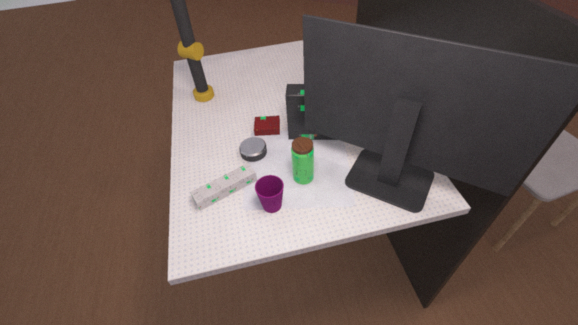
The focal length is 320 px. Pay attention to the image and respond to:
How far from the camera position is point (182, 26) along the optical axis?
40.34 inches

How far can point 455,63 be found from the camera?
0.61 meters

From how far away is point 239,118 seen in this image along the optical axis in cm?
114.7

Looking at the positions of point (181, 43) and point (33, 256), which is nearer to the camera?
point (181, 43)

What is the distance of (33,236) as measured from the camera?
1806mm

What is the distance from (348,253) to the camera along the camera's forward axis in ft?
5.37

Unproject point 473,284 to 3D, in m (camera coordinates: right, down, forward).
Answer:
(0.861, 0.572, 1.499)

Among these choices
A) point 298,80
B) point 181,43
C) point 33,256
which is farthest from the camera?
point 33,256

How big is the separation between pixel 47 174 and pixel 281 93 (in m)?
1.85

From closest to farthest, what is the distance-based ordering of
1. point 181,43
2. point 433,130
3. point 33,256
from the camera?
point 433,130, point 181,43, point 33,256

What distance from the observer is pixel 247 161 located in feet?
3.26

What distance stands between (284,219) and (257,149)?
247 millimetres

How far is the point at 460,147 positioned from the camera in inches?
28.77

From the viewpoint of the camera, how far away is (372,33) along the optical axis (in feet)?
2.16

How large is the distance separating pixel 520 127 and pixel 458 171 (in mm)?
175

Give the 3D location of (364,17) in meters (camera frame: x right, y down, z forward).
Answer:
(0.335, -0.648, 1.428)

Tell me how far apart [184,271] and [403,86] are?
26.03 inches

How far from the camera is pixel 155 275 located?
161.4 centimetres

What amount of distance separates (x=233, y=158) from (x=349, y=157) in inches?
14.37

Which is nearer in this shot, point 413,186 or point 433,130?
point 433,130

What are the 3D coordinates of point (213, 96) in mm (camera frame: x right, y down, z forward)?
(-290, -255, 1238)

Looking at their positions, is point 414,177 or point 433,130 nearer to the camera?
point 433,130

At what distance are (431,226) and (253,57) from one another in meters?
1.02
